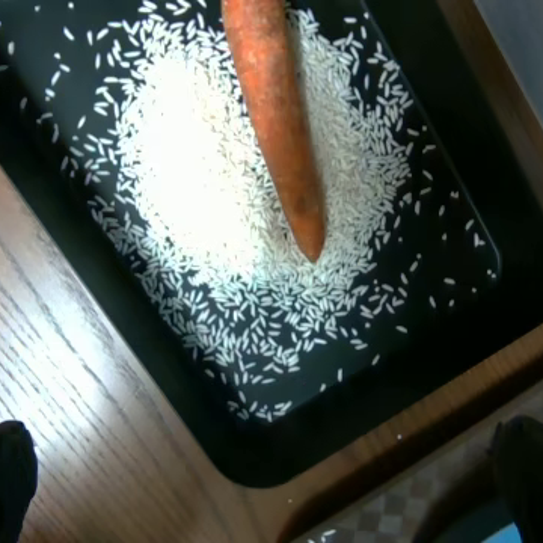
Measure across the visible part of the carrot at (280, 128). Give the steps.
True span: about 2.5 cm
Opposite edges: (255, 134), (308, 123)
Span in the image = sqrt((308 - 255)^2 + (134 - 123)^2) = 54 px
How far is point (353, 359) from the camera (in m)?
0.261
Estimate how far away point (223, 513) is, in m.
0.277
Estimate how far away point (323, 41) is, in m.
0.233
